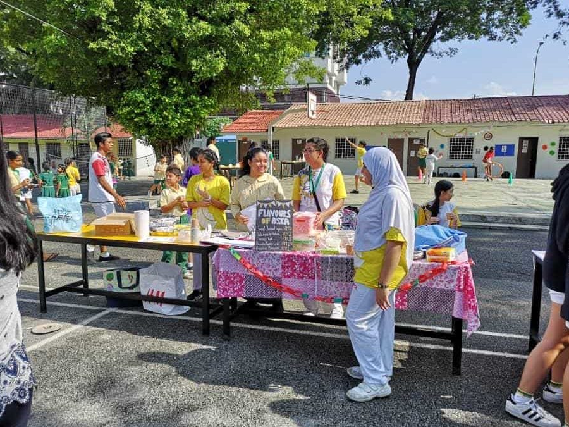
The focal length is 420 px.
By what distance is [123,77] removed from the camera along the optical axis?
14.5 metres

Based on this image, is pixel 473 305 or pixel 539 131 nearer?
pixel 473 305

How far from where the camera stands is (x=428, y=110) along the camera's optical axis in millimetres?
26547

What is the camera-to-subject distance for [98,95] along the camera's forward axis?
15.7 meters

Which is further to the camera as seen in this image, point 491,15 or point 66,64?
point 491,15

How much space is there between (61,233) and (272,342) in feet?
8.21

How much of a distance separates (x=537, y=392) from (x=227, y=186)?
349 cm

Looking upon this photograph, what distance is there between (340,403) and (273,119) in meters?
25.9

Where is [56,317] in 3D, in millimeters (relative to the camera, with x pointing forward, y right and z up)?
(4488, -2409, -1103)

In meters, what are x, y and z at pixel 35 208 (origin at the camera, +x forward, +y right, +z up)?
(13.58, -7.95, 0.16)

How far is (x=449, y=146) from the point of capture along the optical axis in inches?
1001

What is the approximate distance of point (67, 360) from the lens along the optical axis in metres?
3.57

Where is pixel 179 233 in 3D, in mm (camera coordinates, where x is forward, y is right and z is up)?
(4117, -1020, -196)

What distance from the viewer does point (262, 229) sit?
11.7ft

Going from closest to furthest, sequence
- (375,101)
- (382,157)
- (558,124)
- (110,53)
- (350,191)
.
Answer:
1. (382,157)
2. (110,53)
3. (350,191)
4. (558,124)
5. (375,101)

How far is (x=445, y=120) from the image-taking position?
81.4ft

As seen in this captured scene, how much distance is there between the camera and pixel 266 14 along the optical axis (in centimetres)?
1429

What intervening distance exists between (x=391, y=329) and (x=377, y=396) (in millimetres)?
472

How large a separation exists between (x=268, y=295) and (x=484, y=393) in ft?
6.06

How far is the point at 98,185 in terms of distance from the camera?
650 cm

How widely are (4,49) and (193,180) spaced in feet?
116

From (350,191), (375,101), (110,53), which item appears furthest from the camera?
(375,101)
